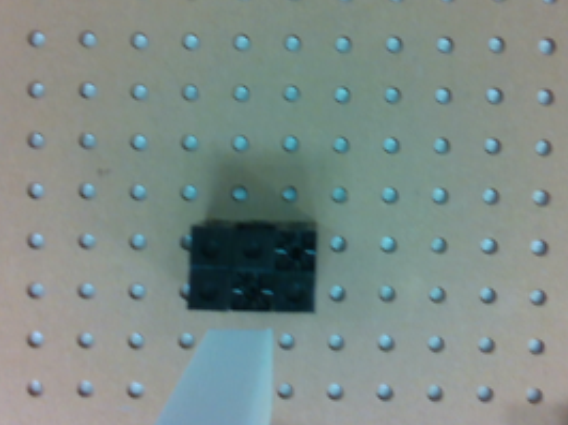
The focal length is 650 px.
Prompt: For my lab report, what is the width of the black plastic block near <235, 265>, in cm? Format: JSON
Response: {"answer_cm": 3.8}

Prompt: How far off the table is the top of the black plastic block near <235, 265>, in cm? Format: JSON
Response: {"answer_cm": 3.8}

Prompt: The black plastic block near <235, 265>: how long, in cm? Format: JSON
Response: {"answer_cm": 5.5}

